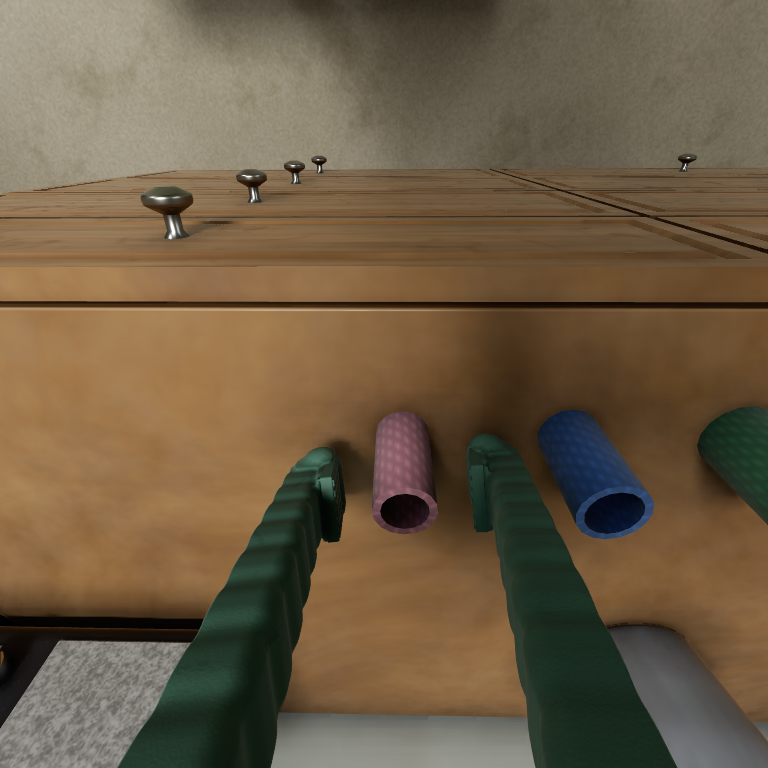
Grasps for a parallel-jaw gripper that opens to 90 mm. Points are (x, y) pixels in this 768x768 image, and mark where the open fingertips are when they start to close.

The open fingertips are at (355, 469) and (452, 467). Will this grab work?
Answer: Yes

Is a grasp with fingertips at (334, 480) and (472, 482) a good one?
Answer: Yes

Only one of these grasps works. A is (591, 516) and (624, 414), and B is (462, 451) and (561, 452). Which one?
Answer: A

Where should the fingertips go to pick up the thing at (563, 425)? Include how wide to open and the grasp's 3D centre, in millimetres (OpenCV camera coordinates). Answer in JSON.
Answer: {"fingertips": [[537, 491], [642, 446]], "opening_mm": 58, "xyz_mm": [110, 46, 222]}

